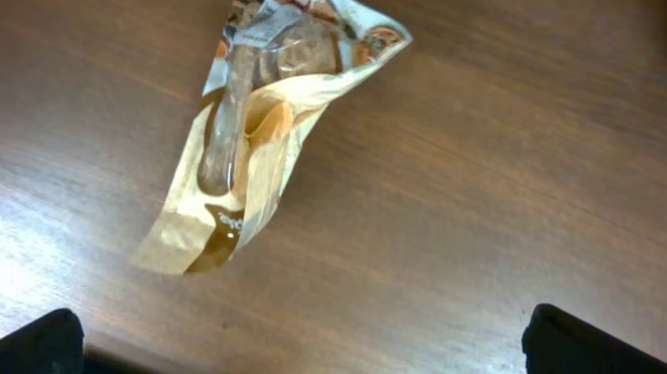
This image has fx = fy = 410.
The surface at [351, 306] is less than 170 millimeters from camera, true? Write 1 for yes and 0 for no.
0
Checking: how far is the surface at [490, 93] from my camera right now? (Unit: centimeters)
The camera is 28.9 centimeters from the surface at [490, 93].
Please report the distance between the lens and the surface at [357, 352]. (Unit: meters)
0.316 meters.
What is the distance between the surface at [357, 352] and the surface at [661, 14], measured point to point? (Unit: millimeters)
326 millimeters
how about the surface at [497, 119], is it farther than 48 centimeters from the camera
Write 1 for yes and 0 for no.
0
